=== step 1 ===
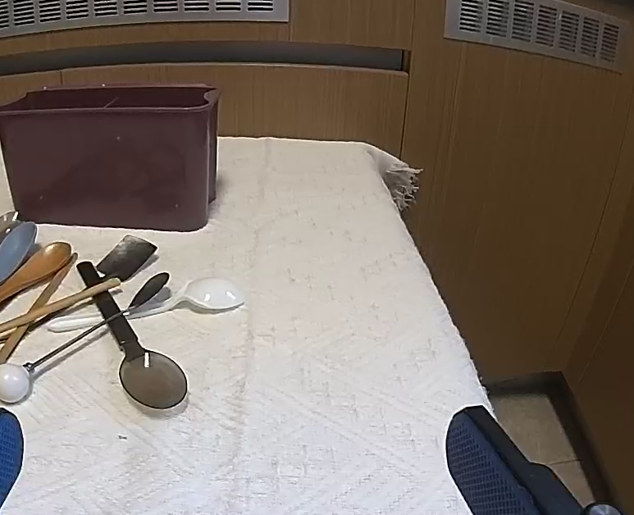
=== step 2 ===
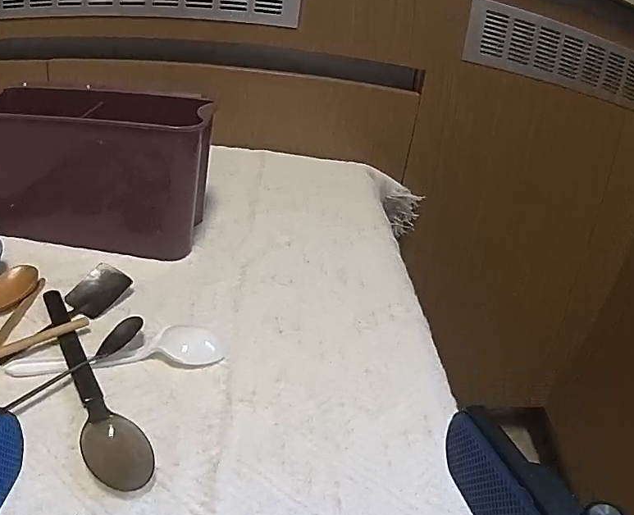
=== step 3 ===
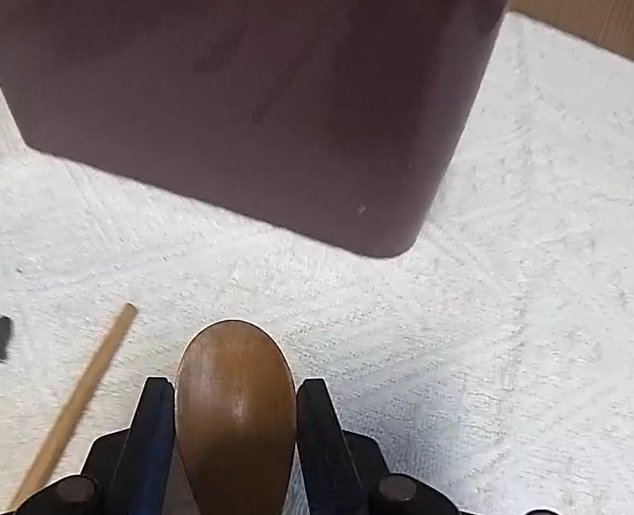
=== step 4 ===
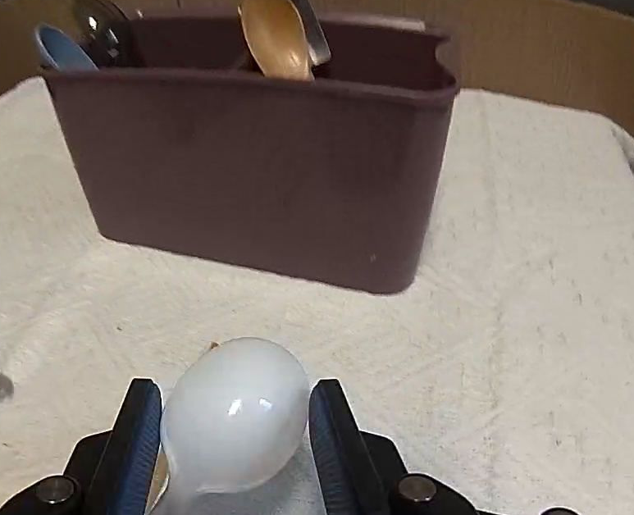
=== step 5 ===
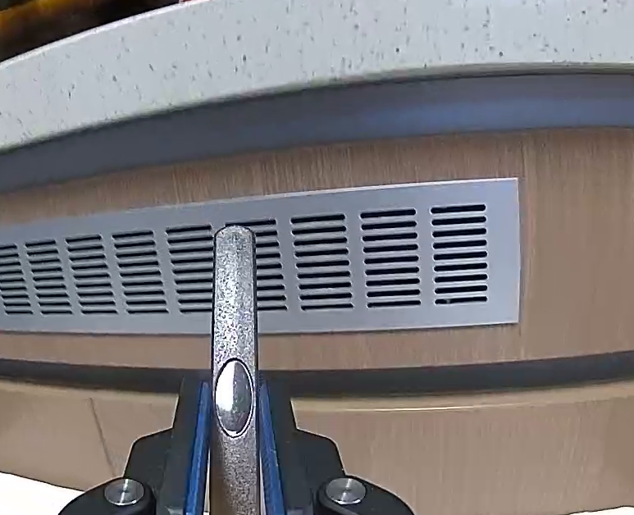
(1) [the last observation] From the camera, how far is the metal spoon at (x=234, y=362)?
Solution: 13.1 cm
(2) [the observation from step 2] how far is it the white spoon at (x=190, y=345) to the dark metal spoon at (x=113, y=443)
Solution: 8.3 cm
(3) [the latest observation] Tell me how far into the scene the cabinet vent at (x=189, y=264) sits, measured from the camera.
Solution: 29.1 cm
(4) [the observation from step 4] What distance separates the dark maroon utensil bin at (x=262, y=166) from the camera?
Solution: 20.5 cm
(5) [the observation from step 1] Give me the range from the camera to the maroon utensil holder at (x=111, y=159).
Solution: 36.8 cm
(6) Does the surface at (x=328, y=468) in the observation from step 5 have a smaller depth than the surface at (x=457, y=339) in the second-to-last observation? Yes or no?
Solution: yes
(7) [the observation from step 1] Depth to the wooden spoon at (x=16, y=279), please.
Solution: 31.4 cm
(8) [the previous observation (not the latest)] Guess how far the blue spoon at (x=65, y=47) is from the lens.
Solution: 20.7 cm
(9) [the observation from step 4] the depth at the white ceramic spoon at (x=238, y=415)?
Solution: 11.7 cm
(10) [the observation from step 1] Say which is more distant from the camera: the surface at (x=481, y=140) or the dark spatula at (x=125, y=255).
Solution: the surface at (x=481, y=140)
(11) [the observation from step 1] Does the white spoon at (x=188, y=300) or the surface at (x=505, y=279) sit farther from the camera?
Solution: the surface at (x=505, y=279)
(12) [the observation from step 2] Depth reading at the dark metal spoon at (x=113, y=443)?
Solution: 21.2 cm
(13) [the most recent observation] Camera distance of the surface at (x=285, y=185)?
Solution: 27.0 cm
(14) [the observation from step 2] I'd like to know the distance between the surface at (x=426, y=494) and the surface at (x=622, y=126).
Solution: 59.8 cm
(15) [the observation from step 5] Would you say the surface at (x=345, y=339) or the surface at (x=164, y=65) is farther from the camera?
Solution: the surface at (x=345, y=339)
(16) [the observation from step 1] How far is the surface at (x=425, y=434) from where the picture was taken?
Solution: 24.7 cm
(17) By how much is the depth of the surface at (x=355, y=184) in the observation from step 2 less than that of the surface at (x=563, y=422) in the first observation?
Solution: 37.3 cm
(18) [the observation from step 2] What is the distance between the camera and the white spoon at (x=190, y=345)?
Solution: 28.3 cm
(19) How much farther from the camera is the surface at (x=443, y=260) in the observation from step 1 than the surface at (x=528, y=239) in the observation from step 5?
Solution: 49.1 cm
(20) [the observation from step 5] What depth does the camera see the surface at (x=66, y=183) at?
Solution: 29.1 cm
